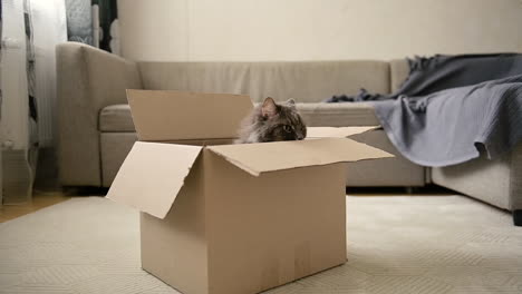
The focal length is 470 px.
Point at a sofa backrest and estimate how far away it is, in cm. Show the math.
Position in the image: (268, 78)
Endpoints: (141, 74), (388, 80)
Apparent size = sqrt((388 - 141)**2 + (80 - 74)**2) = 247 px
True size ~ 142.7 cm
Distance = focal length * true size / apparent size = 470 * 142.7 / 247 = 271.5 cm
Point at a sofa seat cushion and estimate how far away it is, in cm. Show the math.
Position in the image: (309, 114)
Endpoints: (99, 120), (374, 114)
Apparent size = sqrt((374 - 99)**2 + (120 - 114)**2) = 275 px
True size ~ 127.1 cm
Distance = focal length * true size / apparent size = 470 * 127.1 / 275 = 217.2 cm
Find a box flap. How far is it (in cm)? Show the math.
Position in the image: (296, 154)
Endpoints: (206, 147), (389, 154)
Apparent size = sqrt((389 - 206)**2 + (154 - 147)**2) = 183 px
True size ~ 43.3 cm
Distance = focal length * true size / apparent size = 470 * 43.3 / 183 = 111.2 cm
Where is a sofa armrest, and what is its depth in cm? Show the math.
Position in the image: (85, 106)
Endpoints: (73, 185), (96, 49)
Apparent size = sqrt((96 - 73)**2 + (185 - 49)**2) = 138 px
True size ~ 64.0 cm
Distance = focal length * true size / apparent size = 470 * 64.0 / 138 = 218.0 cm
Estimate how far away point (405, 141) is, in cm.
209.0
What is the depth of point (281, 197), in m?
1.21
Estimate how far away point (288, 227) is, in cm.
122.4
